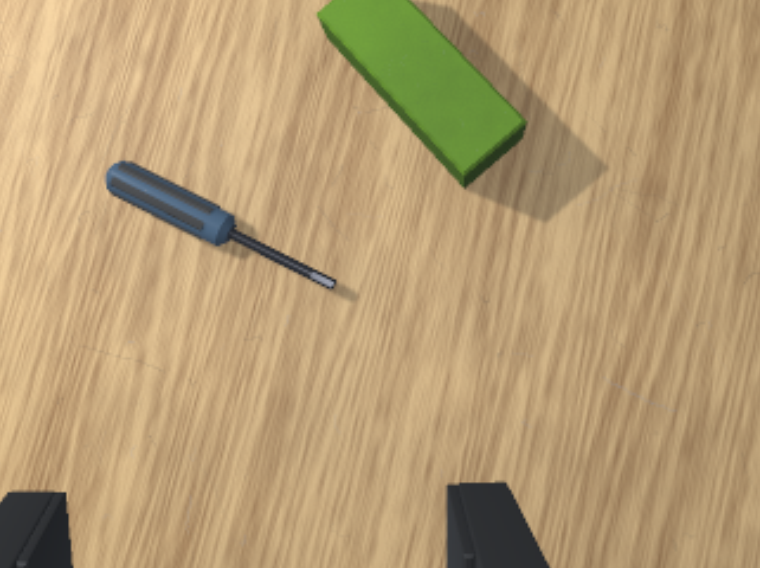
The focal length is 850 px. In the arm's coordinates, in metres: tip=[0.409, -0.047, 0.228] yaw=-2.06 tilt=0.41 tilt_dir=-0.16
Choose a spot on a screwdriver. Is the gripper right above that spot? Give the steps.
Screwdriver: at (192, 214)
Where the gripper would land: (385, 408)
Offset right in the image ~ -0.076 m
Offset up in the image ~ 0.081 m
Image right, in the arm's axes = (cos(yaw), sin(yaw)) = (cos(-2.06), sin(-2.06)) = (-0.470, -0.883)
Image up, in the arm's axes = (-sin(yaw), cos(yaw)) = (0.883, -0.470)
Move = offset right * image right + offset up * image up = -0.076 * (-0.470, -0.883) + 0.081 * (0.883, -0.470) = (0.107, 0.029) m
Goal = tip + move = (0.409, -0.047) + (0.107, 0.029) = (0.516, -0.018) m
Distance to move = sqrt(0.107**2 + 0.029**2) = 0.111 m
Lined up (within 0.02 m)? 0.111 >= 0.02, so no
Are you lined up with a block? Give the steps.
Block: at (422, 76)
Where the gripper would land: (385, 408)
Offset right in the image ~ 0.023 m
Offset up in the image ~ 0.128 m
Image right, in the arm's axes = (cos(yaw), sin(yaw)) = (cos(-2.06), sin(-2.06)) = (-0.470, -0.883)
Image up, in the arm's axes = (-sin(yaw), cos(yaw)) = (0.883, -0.470)
Move = offset right * image right + offset up * image up = 0.023 * (-0.470, -0.883) + 0.128 * (0.883, -0.470) = (0.102, -0.080) m
Goal = tip + move = (0.409, -0.047) + (0.102, -0.080) = (0.511, -0.127) m
Distance to move = sqrt(0.102**2 + (-0.080)**2) = 0.130 m
Lined up (within 0.02 m)? 0.130 >= 0.02, so no
